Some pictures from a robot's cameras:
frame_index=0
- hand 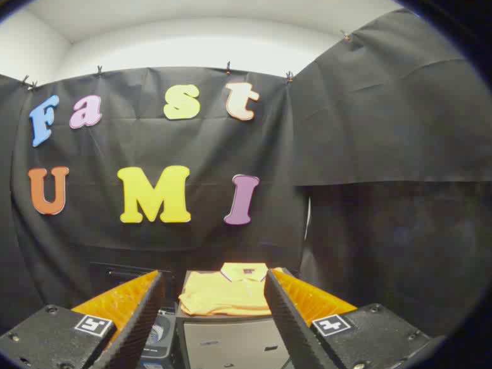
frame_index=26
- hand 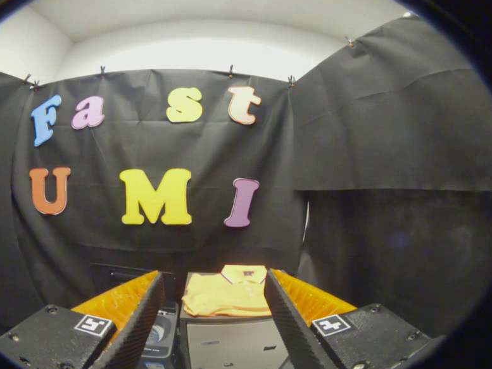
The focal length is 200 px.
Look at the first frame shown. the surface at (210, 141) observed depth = 1008 millimetres
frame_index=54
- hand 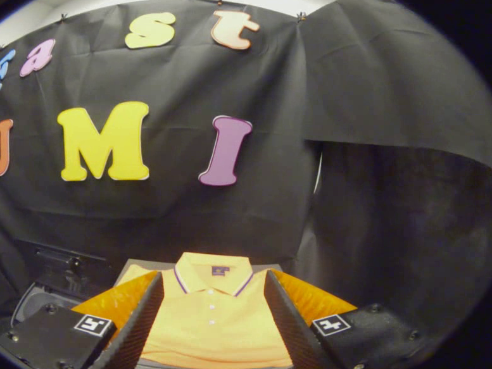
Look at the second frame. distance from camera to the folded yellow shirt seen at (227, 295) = 506 millimetres
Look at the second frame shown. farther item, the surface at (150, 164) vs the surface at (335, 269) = the surface at (150, 164)
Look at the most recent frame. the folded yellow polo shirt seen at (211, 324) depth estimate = 248 millimetres
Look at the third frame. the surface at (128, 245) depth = 704 millimetres
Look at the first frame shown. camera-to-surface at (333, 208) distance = 875 millimetres
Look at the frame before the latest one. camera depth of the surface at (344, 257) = 764 millimetres
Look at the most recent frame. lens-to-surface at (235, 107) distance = 684 millimetres
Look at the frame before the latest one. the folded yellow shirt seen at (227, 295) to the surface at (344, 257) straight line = 551 millimetres
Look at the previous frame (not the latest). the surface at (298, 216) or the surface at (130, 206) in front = the surface at (130, 206)
